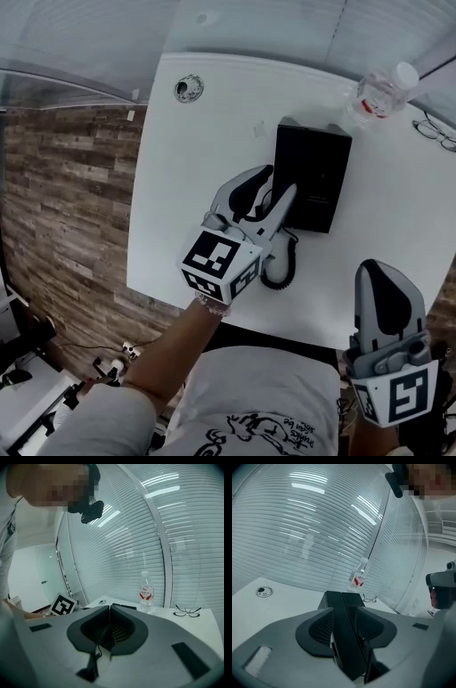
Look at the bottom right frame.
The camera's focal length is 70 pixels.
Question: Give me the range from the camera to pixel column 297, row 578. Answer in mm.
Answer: 288

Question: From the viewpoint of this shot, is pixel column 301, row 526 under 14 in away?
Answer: Yes.

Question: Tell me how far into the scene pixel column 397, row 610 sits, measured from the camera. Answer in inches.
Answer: 36.7

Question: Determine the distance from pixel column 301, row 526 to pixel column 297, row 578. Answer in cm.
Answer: 24.2

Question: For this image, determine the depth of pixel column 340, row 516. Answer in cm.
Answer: 25.5

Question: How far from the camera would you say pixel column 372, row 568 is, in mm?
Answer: 439

